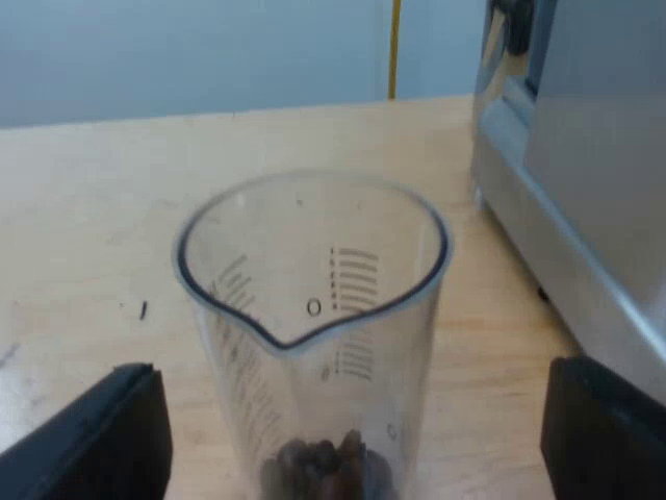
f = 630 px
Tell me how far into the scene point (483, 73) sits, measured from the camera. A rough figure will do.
Roughly 36 centimeters
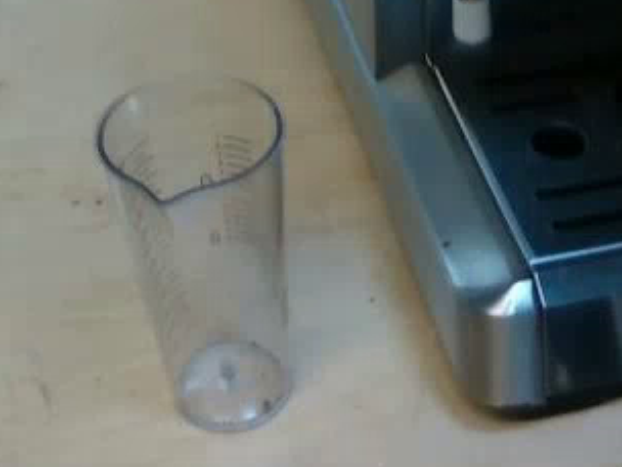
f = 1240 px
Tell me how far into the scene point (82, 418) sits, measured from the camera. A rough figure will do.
Roughly 41 centimeters
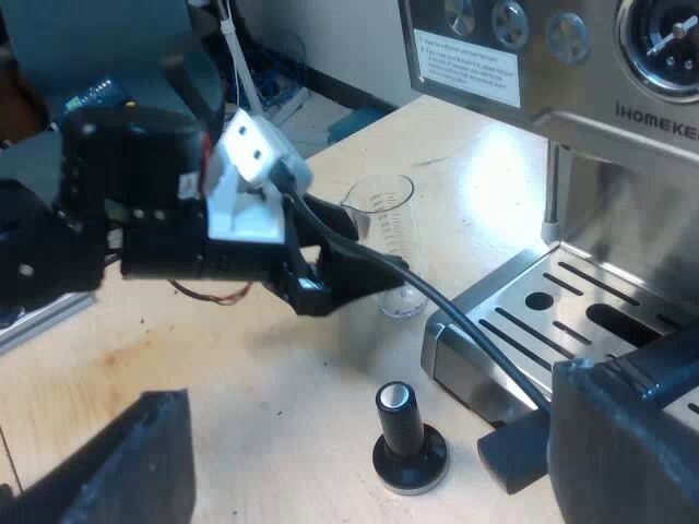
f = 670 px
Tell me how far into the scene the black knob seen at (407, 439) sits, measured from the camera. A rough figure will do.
Roughly 41 centimeters
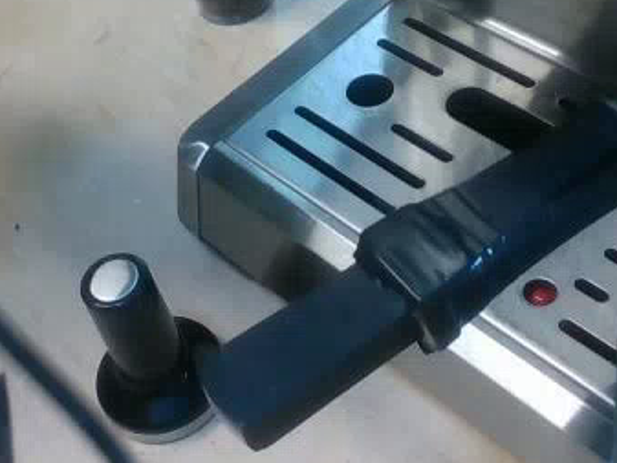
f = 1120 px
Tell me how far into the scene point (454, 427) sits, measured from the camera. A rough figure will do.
Roughly 40 centimeters
